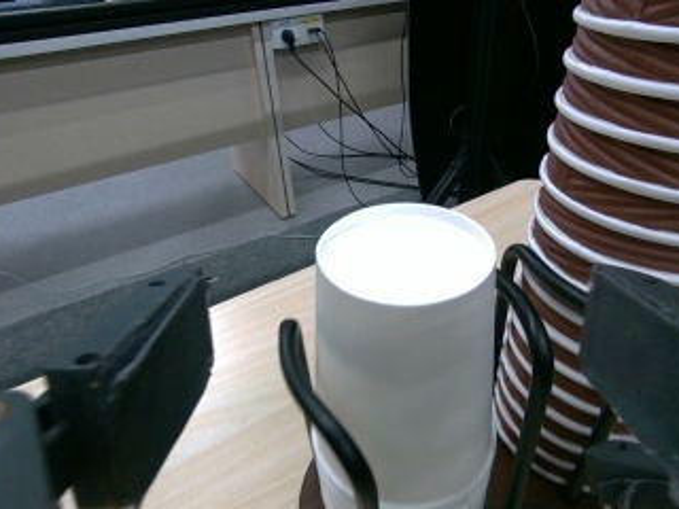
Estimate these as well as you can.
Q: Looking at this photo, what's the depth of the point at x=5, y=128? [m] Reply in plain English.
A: In this image, the depth of the point at x=5, y=128 is roughly 1.176 m.
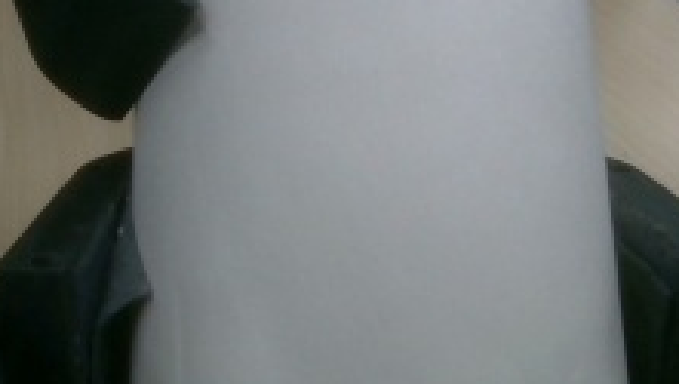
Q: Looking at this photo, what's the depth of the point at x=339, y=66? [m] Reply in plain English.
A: In this image, the depth of the point at x=339, y=66 is roughly 0.059 m.
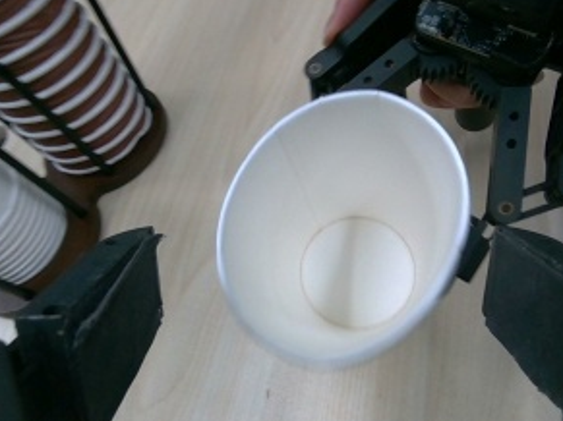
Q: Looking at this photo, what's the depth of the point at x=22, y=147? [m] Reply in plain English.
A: In this image, the depth of the point at x=22, y=147 is roughly 0.381 m.
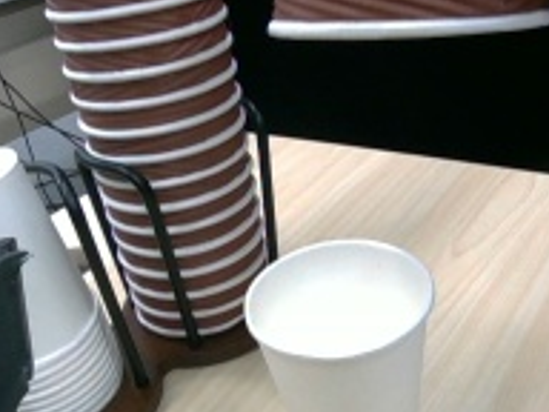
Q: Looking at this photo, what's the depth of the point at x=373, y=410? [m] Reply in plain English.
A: In this image, the depth of the point at x=373, y=410 is roughly 0.243 m.
